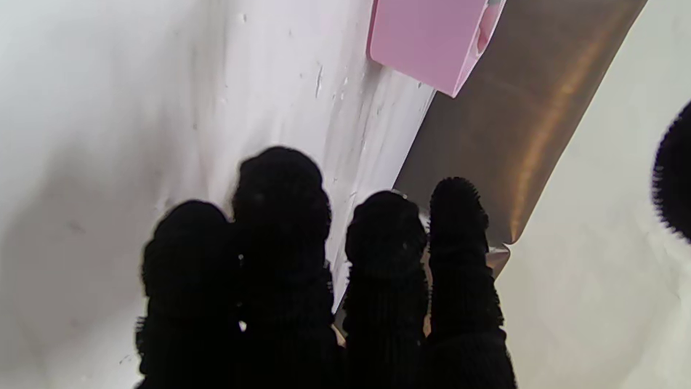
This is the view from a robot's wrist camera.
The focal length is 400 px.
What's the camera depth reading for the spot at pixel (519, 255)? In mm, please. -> About 501 mm from the camera.
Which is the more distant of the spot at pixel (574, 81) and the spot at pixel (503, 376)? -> I think the spot at pixel (574, 81).
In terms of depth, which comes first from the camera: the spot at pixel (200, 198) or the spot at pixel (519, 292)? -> The spot at pixel (200, 198), I think.
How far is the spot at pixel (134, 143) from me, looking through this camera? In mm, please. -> It's roughly 124 mm from the lens.
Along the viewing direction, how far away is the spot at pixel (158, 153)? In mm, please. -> Its depth is about 134 mm.
